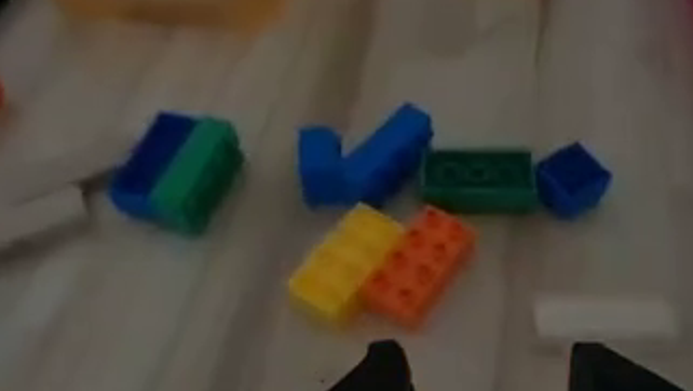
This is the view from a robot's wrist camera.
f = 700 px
**Question:** To tow the green brick at (199,176) closer to the centre of the photo, which side of it should the rope be tied to, right or left?
**Answer:** right

**Question:** Measuring the green brick at (199,176)'s sideways offset from the gripper along the camera's right-to-left axis, is it positive or negative?
**Answer:** positive

**Question:** Pulling a string tight with the green block at (478,180) as the anchor and the tan wooden block at (3,230) as the far end, which way does it stretch in the image, right or left?
**Answer:** left

**Question:** On a round trip from its current spot to the tan wooden block at (3,230) and back, does the gripper's outbound leg head left in the camera view?
**Answer:** yes

